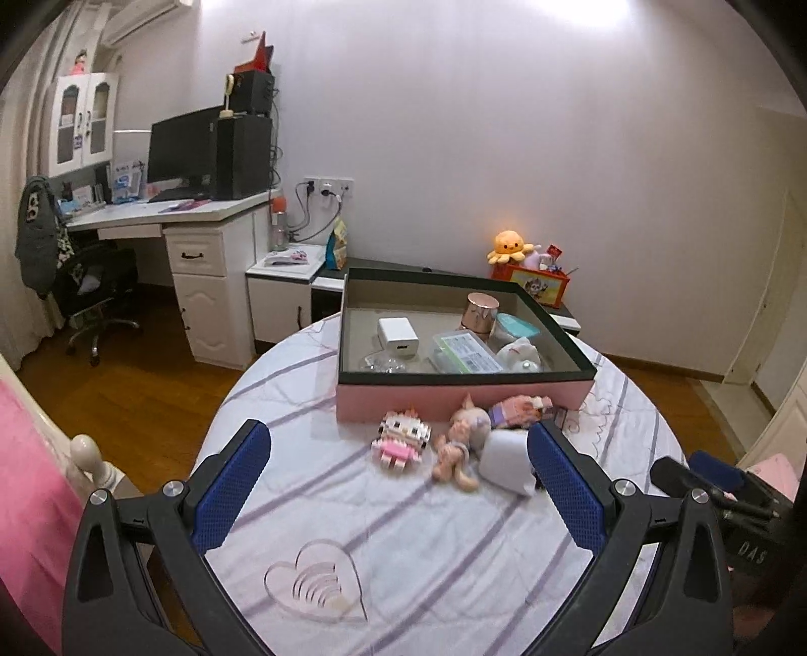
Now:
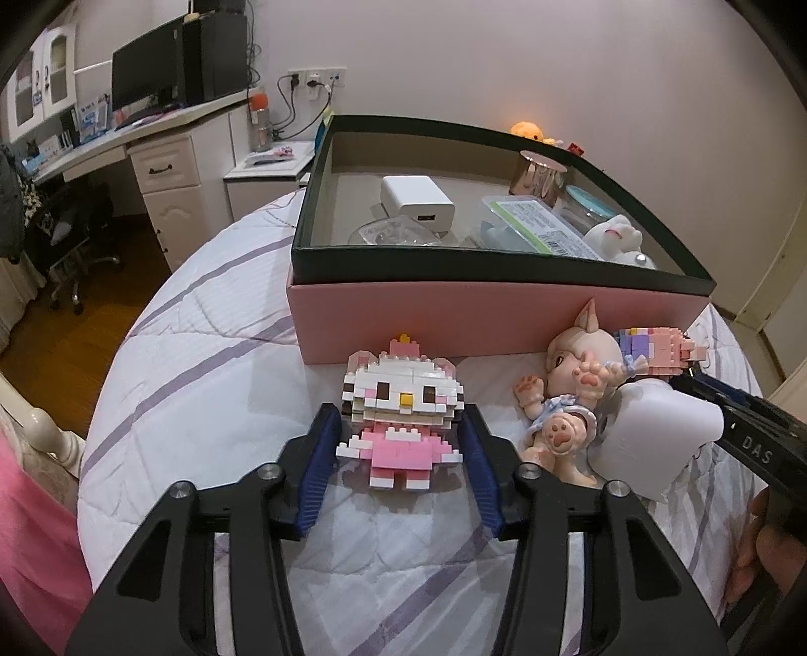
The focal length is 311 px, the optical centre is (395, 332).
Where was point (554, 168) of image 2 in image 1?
[488, 306]
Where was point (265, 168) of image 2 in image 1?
[282, 269]
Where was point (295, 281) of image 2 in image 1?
[338, 383]
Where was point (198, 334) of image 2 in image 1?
[278, 402]
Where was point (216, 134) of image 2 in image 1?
[241, 231]
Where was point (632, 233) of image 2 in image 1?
[529, 349]
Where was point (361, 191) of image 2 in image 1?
[366, 324]
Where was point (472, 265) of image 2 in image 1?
[412, 379]
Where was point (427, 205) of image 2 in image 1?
[403, 340]
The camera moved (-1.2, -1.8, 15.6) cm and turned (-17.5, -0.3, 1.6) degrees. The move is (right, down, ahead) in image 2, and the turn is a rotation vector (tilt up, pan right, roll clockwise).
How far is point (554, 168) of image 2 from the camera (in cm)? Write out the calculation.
In image 1: (488, 306)
Lens distortion: too large to triangulate
Depth by eye ≈ 20.9 cm
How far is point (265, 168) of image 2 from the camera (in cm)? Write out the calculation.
In image 1: (282, 269)
Lens distortion: too large to triangulate
Depth by eye ≈ 92.6 cm
